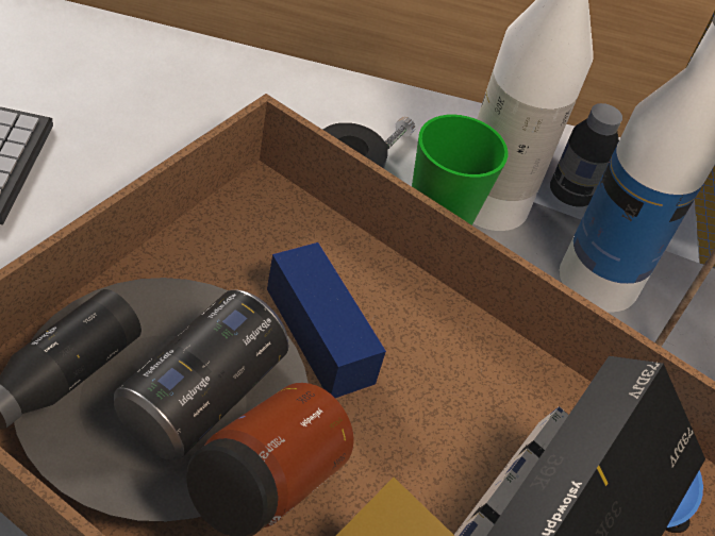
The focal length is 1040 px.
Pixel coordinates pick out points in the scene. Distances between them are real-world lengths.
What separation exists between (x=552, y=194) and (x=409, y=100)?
182 millimetres

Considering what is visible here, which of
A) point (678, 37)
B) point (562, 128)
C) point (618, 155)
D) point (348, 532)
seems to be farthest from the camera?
point (678, 37)

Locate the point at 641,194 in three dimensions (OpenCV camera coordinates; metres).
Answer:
(0.227, -0.059, 0.823)

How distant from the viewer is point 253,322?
2.468ft

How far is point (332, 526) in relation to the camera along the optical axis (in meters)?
0.739

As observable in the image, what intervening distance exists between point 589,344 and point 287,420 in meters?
0.293

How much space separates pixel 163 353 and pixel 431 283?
272mm

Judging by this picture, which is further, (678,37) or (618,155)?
(678,37)

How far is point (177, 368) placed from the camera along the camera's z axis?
71.9cm

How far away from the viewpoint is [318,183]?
941mm

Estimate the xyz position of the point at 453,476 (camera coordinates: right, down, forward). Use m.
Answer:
(0.073, 0.158, 0.783)

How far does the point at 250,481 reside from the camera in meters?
0.633

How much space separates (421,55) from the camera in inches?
50.67

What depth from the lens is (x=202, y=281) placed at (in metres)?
0.867

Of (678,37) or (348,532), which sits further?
(678,37)

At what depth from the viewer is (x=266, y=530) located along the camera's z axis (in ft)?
2.391

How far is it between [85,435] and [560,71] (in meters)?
0.463
